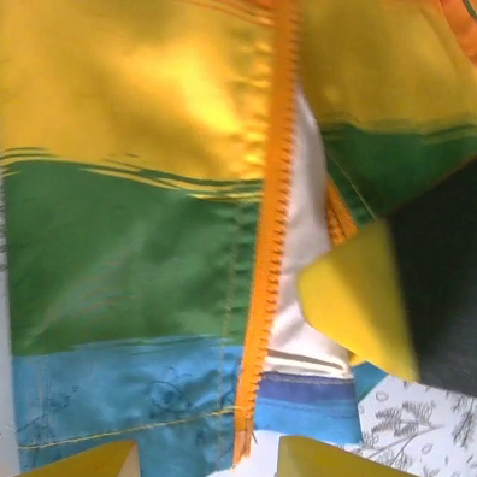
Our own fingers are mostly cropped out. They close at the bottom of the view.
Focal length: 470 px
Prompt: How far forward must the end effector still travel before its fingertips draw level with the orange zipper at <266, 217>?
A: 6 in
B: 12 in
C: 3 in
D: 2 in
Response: C

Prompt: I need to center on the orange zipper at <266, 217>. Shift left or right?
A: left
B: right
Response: B

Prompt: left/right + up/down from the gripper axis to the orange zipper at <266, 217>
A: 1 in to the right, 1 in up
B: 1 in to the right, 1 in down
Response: A

